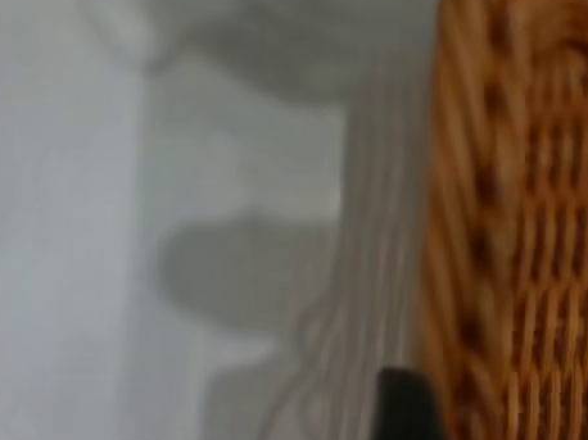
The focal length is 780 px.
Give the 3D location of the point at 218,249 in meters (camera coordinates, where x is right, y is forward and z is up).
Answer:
(-0.023, 0.239, -0.009)

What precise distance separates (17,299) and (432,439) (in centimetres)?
16.9

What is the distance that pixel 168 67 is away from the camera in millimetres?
246

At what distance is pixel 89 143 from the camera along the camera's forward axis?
24.2 centimetres

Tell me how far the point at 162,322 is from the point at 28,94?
8.1 cm

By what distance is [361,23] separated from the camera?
252 mm

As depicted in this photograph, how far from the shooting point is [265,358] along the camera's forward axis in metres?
0.239

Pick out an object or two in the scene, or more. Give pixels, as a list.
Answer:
- brown basket (586, 240)

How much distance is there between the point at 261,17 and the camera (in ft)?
0.818

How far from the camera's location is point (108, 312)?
237 millimetres

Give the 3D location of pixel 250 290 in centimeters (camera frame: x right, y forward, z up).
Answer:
(-1.3, 24.0, -2.2)

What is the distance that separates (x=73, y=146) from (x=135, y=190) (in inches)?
0.91

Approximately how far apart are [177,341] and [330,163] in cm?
7.3

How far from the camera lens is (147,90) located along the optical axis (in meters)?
0.245

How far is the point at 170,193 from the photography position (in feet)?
0.790
